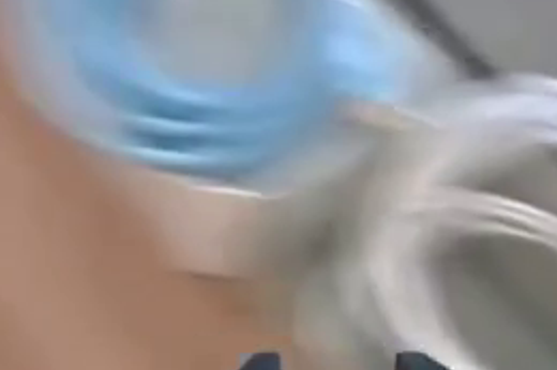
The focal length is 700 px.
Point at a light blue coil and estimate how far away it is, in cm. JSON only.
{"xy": [202, 129], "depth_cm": 27.7}
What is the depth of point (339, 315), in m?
0.34
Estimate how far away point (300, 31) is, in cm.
28.6
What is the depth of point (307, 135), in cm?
28.8
